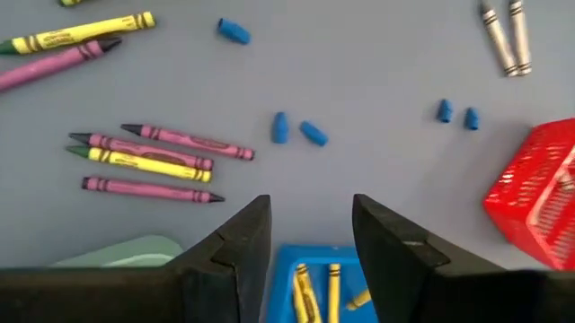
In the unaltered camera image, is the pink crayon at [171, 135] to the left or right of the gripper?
Left

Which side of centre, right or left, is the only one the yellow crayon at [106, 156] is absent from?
Right

